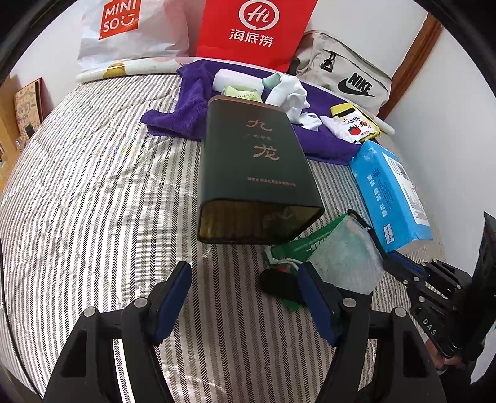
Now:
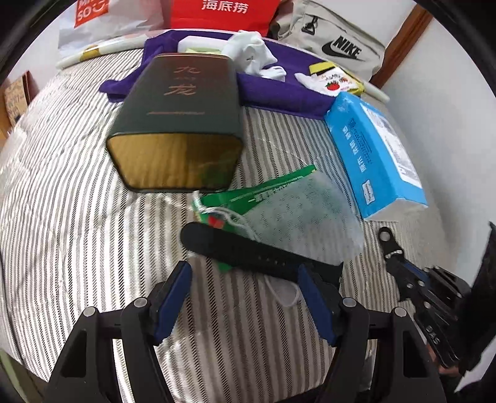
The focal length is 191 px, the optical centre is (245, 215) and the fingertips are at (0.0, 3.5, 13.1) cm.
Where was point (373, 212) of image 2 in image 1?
[392, 250]
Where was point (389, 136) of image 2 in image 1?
[405, 181]
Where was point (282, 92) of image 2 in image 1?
[321, 144]
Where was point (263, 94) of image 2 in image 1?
[305, 145]
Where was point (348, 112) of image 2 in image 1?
[373, 162]
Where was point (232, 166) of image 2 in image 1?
[300, 224]
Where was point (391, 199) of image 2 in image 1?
[408, 241]
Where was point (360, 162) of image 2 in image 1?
[382, 208]
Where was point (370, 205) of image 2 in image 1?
[390, 245]
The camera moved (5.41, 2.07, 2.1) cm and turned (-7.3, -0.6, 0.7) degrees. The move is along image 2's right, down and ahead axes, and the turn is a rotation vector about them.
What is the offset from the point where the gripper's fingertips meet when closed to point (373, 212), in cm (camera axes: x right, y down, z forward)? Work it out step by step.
Match in image 1: (392, 250)
Lens distortion: too large to triangulate
Depth by eye ≈ 15.7 cm
Right of the camera ≈ 12.6 cm
Down from the camera ≈ -0.3 cm
Offset = (right, down, depth) − fingertips = (12.6, -0.3, 15.7) − (0.0, 3.5, 13.1) = (12.6, -3.8, 2.6) cm
Between the fingers? no
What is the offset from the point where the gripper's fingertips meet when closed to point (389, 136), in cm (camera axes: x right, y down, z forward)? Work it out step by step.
Match in image 1: (405, 181)
Lens distortion: too large to triangulate
Depth by eye ≈ 16.2 cm
Right of the camera ≈ 17.1 cm
Down from the camera ≈ -9.3 cm
Offset = (right, down, depth) − fingertips = (17.1, -9.3, 16.2) − (0.0, 3.5, 13.1) = (17.1, -12.8, 3.1) cm
Between the fingers? no
